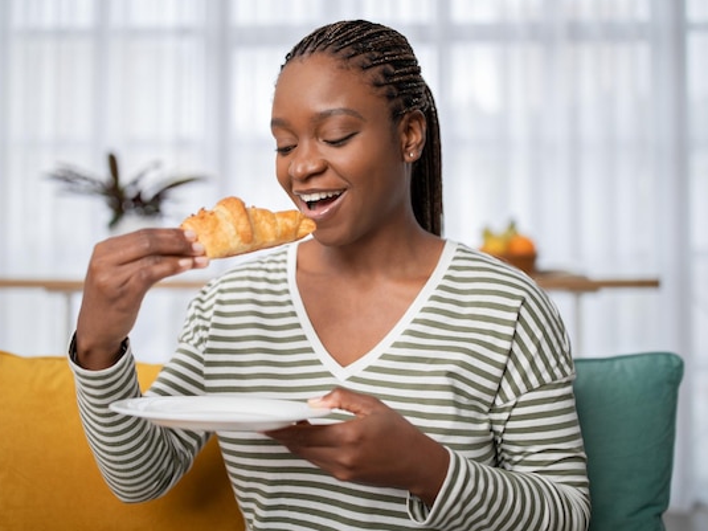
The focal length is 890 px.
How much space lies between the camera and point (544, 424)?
126 centimetres

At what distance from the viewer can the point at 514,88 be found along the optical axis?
4.72 metres

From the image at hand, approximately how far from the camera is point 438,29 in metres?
4.72

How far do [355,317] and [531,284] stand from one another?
28 cm

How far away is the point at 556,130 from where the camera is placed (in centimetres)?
472

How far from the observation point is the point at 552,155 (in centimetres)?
475

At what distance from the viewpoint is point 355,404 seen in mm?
1049

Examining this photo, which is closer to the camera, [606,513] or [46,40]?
[606,513]

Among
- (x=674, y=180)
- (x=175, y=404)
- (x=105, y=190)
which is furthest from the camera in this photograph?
(x=674, y=180)

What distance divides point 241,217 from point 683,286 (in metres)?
3.90

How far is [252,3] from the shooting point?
15.7 feet

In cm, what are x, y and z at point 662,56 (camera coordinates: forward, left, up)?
(470, -161, 109)

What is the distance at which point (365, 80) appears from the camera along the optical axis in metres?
1.29

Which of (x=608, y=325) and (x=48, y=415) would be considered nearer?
(x=48, y=415)

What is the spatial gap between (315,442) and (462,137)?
3871 millimetres

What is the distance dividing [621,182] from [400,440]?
3.92 meters

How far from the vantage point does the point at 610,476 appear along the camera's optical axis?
1507mm

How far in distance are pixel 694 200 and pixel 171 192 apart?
2.77 meters

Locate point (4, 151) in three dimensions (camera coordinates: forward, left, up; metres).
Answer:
(4.81, 1.90, 0.62)

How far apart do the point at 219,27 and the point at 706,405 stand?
3267 millimetres

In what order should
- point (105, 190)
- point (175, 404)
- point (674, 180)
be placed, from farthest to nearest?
point (674, 180) → point (105, 190) → point (175, 404)

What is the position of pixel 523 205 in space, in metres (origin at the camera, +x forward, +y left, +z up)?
(4.76, -0.90, 0.32)

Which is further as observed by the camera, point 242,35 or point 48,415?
point 242,35
